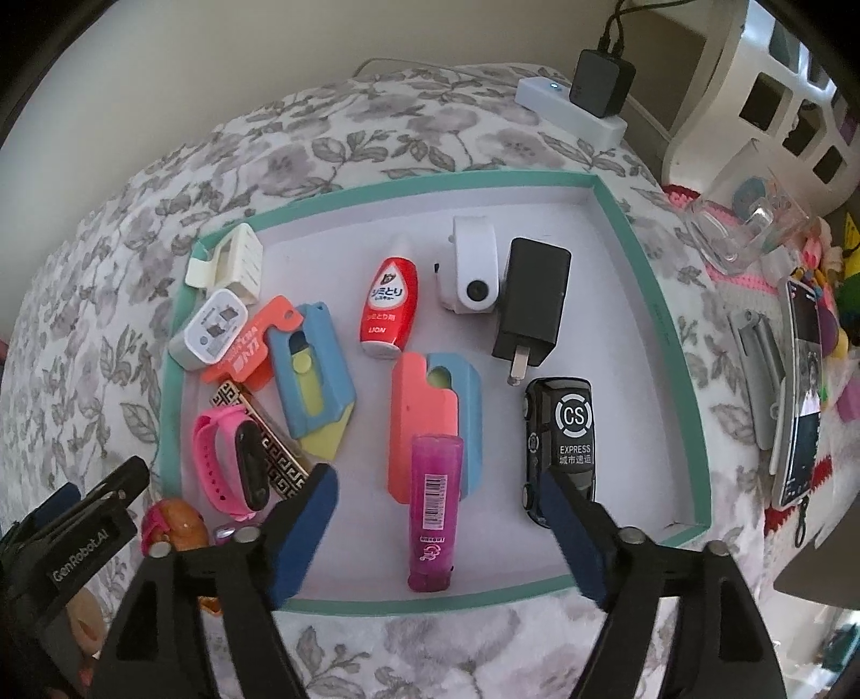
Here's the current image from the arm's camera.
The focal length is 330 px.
- Which side of the pink watch, right or left as the camera sees it, would you poke so that it slides closer to the white charger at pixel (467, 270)?
A: right B: left
- B
- Suppose a toss meant for the white charger hit the pink watch instead. Did it go wide to the left or right of the target, as seen by the camera?
A: right B: left
- B
- In this photo, which edge of the red bottle at pixel (392, 297) faces toward the black plug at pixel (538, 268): left or right?
A: left B: right
- B
- From the camera's view, which side of the black toy car should you push, right or left, to slide it toward the red bottle at pixel (392, 297)?
A: left B: right
- B
